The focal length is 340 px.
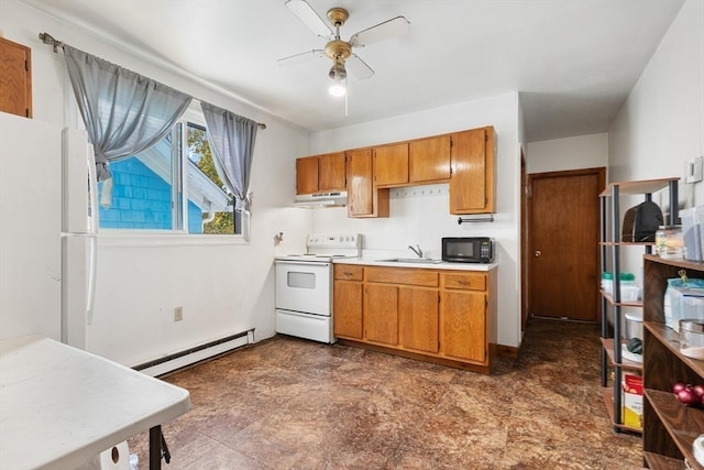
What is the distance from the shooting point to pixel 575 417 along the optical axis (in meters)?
2.13

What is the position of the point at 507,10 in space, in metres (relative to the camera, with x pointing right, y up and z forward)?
(0.96, 1.38, 2.06)

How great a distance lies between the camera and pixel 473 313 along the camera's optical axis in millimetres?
2811

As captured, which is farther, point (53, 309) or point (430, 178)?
point (430, 178)

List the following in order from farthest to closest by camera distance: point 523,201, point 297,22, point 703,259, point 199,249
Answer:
point 523,201 → point 199,249 → point 297,22 → point 703,259

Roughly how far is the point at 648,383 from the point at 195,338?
3.19 meters

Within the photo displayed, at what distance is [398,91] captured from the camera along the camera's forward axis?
127 inches

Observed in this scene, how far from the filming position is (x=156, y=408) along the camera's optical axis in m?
0.70

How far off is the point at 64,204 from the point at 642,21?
11.1 feet

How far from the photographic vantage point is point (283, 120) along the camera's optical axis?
13.2 ft

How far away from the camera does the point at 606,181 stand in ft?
14.1

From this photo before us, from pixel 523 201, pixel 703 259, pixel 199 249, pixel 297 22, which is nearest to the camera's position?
pixel 703 259

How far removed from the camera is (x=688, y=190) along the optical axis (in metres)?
1.93

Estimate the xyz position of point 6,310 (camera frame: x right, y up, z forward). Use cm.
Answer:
(-121, -27, 118)

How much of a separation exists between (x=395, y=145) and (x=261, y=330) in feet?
8.13

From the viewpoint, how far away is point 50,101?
2152mm

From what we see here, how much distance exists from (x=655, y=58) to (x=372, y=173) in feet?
8.00

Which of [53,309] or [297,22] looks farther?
[297,22]

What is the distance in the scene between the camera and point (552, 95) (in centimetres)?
327

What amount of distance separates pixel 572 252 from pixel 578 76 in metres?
2.60

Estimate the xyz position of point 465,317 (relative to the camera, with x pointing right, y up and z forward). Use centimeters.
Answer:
(97, -70, 284)

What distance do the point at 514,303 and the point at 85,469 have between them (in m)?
3.28

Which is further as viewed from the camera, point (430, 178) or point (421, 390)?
point (430, 178)
